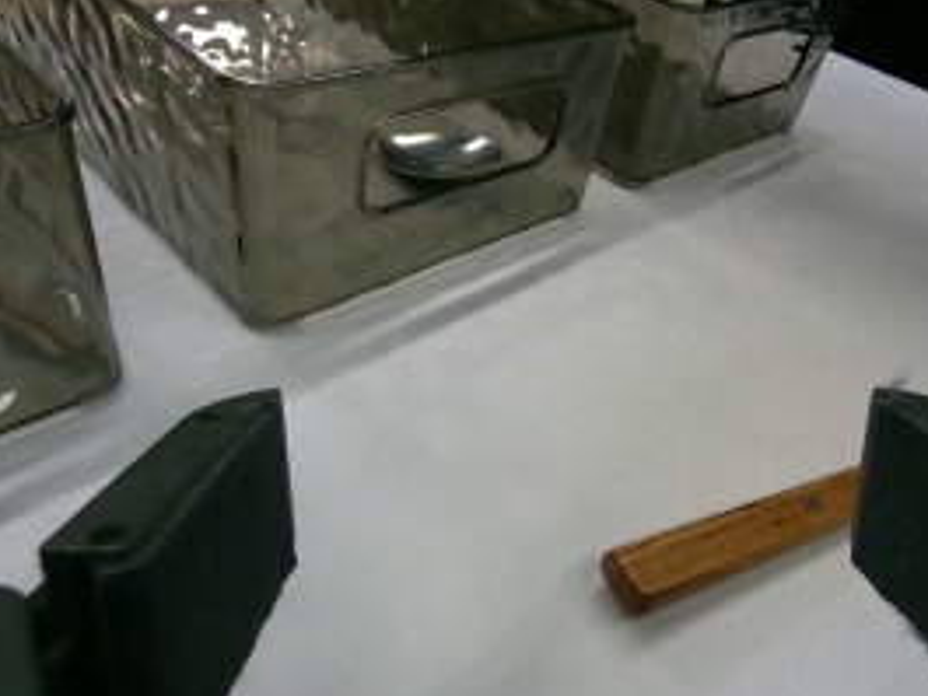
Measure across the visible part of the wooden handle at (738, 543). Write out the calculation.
Real span ~ 1.4 cm
Edges: (728, 513), (747, 569)
Apparent span = sqrt((747 - 728)**2 + (569 - 513)**2) = 59 px
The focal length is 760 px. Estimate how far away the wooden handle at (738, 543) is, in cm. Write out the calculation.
Distance = focal length * real span / apparent span = 760 * 1.4 / 59 = 18.0 cm
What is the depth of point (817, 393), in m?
0.252
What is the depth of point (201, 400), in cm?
20.4
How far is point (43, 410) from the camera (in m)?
0.188
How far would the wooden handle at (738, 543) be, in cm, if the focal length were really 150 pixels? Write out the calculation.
Distance = focal length * real span / apparent span = 150 * 1.4 / 59 = 3.6 cm
